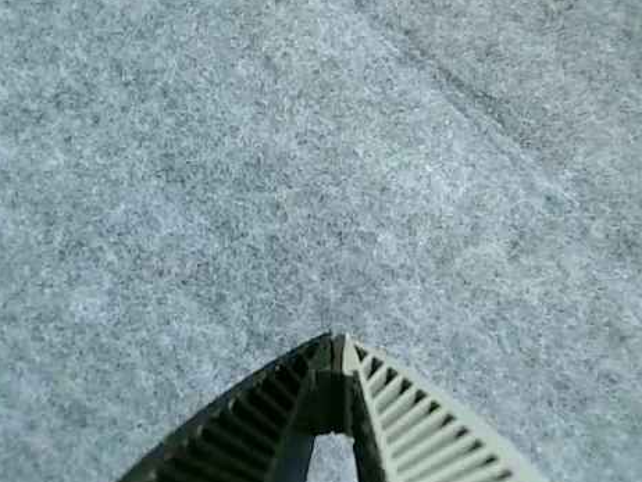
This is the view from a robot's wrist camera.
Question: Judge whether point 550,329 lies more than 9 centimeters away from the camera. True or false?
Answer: True

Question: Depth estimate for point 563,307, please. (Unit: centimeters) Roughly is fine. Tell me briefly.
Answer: Point 563,307 lies at roughly 17 centimeters from the camera.

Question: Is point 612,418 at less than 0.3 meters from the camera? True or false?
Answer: True

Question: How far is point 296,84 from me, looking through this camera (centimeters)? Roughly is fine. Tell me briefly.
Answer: In camera coordinates, point 296,84 has a depth of 18 centimeters.

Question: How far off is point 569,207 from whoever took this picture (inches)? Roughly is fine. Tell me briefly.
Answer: Point 569,207 is at a depth of 7 inches.

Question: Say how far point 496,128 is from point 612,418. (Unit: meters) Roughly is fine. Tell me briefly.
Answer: The segment joining point 496,128 and point 612,418 has a length of 0.09 meters.

